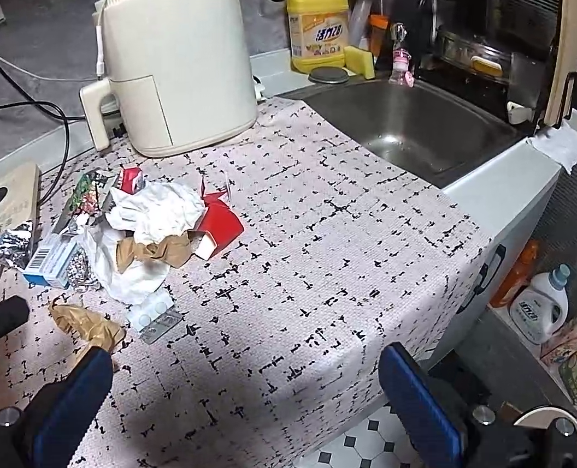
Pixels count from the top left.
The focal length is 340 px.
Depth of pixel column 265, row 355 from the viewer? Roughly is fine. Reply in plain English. 25 centimetres.
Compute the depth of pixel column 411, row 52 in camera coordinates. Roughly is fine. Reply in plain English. Close to 63 centimetres.
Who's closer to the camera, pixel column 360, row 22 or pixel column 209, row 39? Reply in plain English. It's pixel column 209, row 39.
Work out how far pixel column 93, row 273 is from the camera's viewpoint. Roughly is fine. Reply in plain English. About 29 centimetres from the camera.
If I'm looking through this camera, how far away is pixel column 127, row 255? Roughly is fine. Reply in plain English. 31 centimetres or so.
